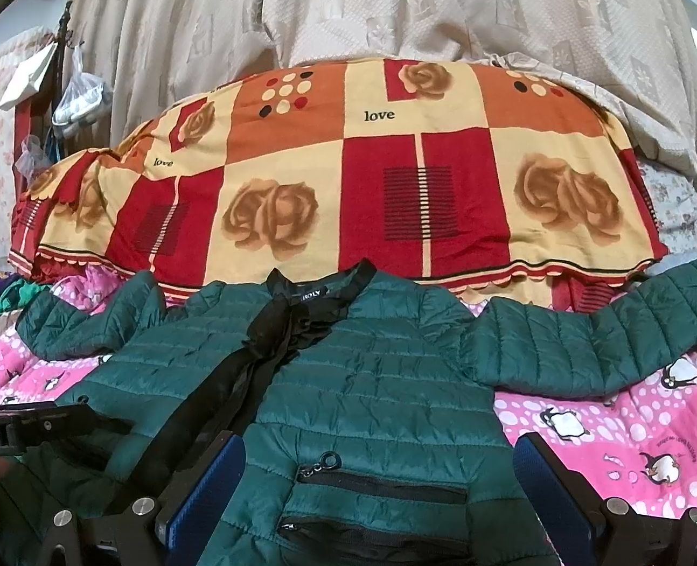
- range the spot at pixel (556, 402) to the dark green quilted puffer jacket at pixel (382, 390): 19.6 cm
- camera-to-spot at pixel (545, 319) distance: 37.6 cm
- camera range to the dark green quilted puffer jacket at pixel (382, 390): 27.6 cm
